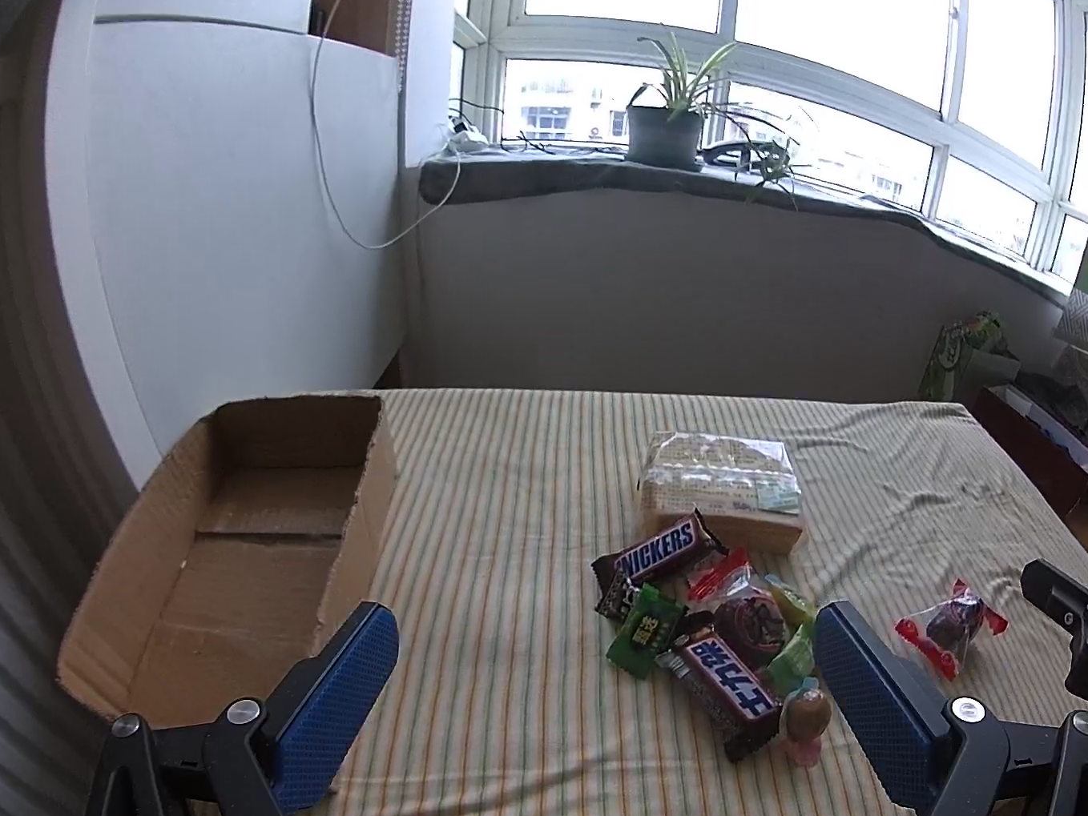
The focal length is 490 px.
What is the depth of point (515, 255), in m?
0.76
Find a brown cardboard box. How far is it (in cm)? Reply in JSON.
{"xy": [243, 552], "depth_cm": 26.4}
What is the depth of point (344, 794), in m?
0.17
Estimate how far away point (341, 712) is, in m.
0.08
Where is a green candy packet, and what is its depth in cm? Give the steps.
Location: (653, 621)
Edge pixels: (625, 621), (669, 645)
Span in the image = √((669 - 625)² + (645 - 621)²) = 50 px
Real span ≈ 2.6 cm
Distance = focal length · real span / span in the image = 490 · 2.6 / 50 = 25.5 cm
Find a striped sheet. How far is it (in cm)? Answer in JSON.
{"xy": [519, 791], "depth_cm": 18.4}
